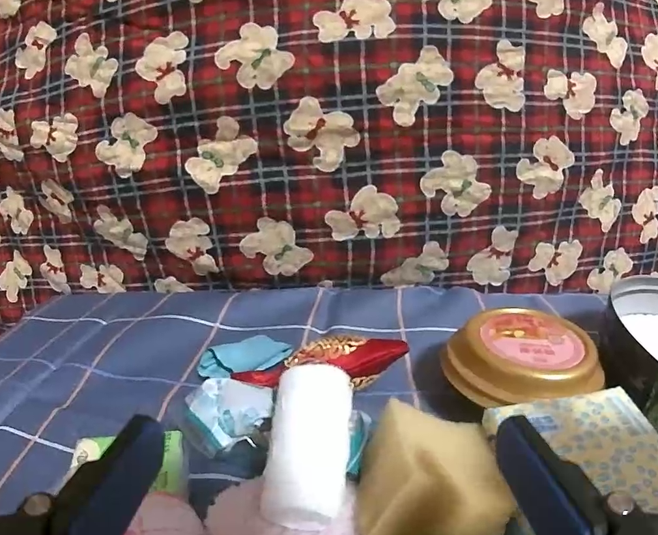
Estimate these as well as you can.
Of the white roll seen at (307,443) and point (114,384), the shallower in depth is the white roll seen at (307,443).
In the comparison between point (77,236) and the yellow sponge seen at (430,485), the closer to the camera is the yellow sponge seen at (430,485).
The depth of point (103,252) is 45.5 centimeters.
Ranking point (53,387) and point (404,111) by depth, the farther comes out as point (404,111).
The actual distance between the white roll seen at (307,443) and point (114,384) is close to 20.9 centimeters.
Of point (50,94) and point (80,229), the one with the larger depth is point (80,229).
